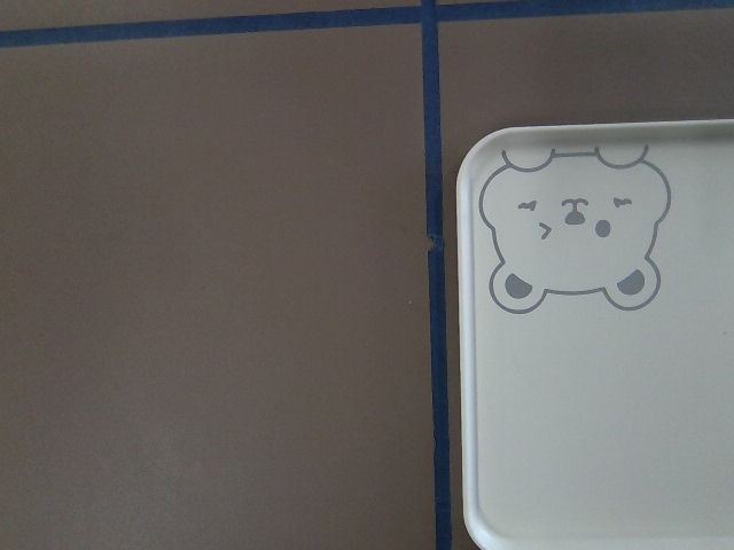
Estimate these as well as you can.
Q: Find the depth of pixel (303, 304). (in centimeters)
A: Looks like 33.6 cm.
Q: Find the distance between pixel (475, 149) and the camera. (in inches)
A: The depth is 12.3 in.
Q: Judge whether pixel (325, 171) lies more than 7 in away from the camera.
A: Yep
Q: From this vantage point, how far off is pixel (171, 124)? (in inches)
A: 13.0 in from the camera.
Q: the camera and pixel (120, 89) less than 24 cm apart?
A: Nope
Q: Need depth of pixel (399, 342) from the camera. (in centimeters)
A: The camera is 33.6 cm from pixel (399, 342).
